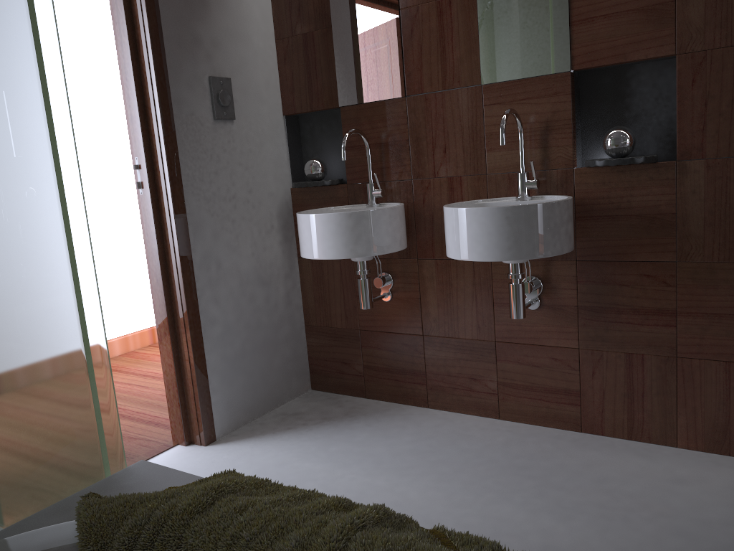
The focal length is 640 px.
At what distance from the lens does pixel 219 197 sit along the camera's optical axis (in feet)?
8.25

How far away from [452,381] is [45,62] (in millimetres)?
1883

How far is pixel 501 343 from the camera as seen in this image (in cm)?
242

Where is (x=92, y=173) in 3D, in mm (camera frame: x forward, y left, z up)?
(3779, 1630, 603)

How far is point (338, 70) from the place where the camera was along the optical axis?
2.60 meters

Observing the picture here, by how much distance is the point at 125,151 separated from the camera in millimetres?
3958

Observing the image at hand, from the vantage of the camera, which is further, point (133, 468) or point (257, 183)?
point (257, 183)

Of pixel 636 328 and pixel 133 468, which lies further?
pixel 636 328

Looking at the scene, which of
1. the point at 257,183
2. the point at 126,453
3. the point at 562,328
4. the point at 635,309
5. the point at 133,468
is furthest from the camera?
the point at 257,183

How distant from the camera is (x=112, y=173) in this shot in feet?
12.8

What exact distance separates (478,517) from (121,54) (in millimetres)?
1960

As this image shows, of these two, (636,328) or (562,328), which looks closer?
(636,328)

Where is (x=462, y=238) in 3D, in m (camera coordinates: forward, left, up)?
(1.99, -0.30, 0.12)

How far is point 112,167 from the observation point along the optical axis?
3891 millimetres

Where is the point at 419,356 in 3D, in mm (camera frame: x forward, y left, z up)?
(2644, -219, -335)

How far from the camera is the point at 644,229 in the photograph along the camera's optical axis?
6.79ft

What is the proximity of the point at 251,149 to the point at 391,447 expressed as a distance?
133 centimetres

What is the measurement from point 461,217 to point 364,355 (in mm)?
1026

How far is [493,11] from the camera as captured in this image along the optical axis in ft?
7.23

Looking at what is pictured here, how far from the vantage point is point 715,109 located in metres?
1.90

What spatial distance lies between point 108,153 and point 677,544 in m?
3.55

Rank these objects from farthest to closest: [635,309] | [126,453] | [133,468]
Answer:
[126,453] > [635,309] > [133,468]

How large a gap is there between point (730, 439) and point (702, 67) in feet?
3.83
